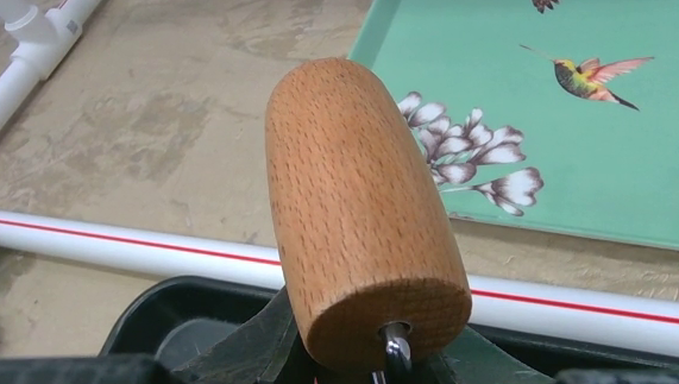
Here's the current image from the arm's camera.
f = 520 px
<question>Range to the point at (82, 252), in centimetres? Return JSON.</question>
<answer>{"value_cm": 32.2}</answer>
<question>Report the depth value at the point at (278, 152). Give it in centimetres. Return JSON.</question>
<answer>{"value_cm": 9.3}</answer>
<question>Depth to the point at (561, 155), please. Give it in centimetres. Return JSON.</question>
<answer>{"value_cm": 26.8}</answer>
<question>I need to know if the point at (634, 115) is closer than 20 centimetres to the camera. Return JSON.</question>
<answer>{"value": false}</answer>
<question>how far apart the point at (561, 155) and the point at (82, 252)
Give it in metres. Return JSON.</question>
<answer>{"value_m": 0.286}</answer>
